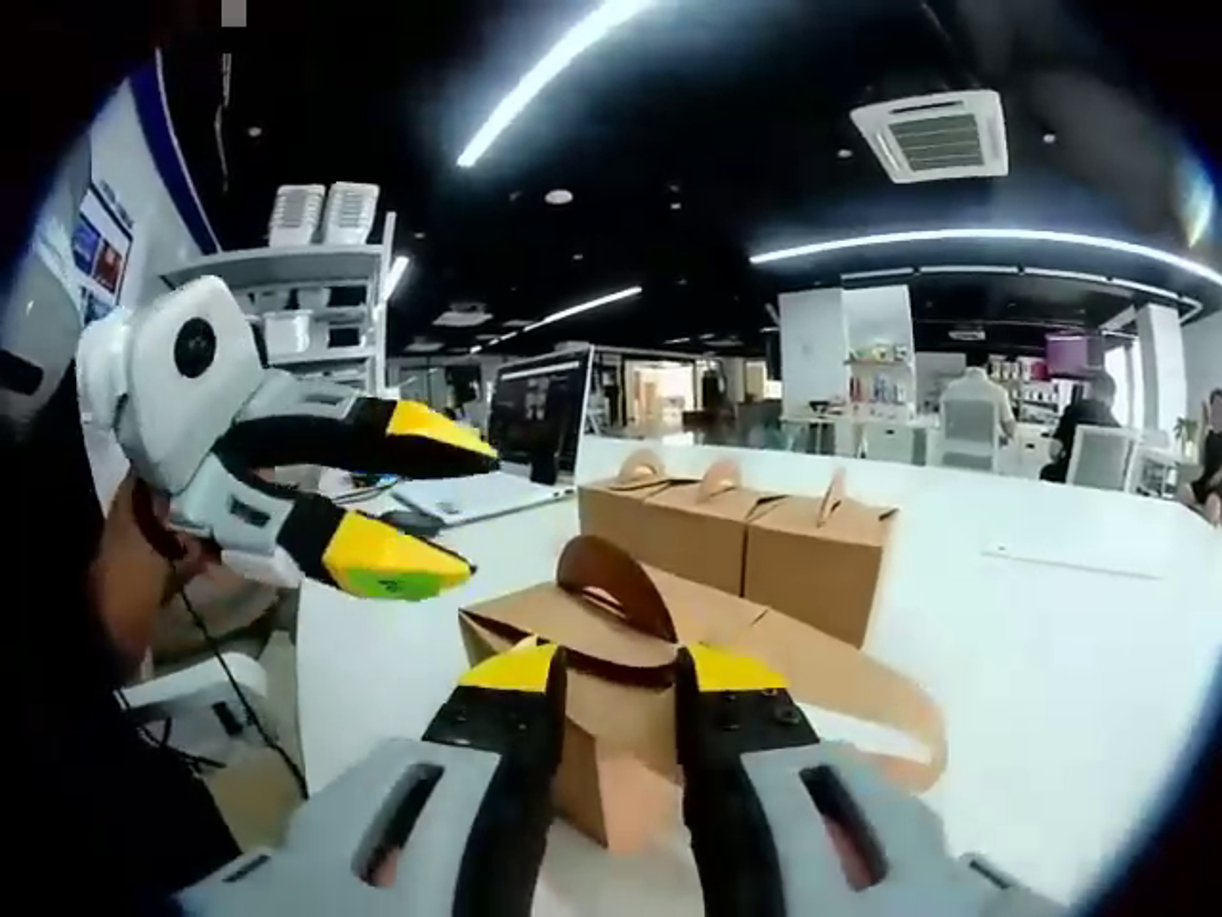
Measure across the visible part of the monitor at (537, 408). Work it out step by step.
Real size ≈ 23.8 cm
Edge pixels: (529, 473), (545, 356)
Apparent size = √((545 − 529)² + (473 − 356)²) = 118 px
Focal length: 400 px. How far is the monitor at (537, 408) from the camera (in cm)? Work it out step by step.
Distance = focal length × real size / apparent size = 400 × 23.8 / 118 = 80.7 cm
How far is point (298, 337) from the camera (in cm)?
155.9
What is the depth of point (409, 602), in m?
0.32
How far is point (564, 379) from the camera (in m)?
0.73
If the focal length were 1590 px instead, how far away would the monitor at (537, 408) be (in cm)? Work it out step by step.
Distance = focal length × real size / apparent size = 1590 × 23.8 / 118 = 320.7 cm
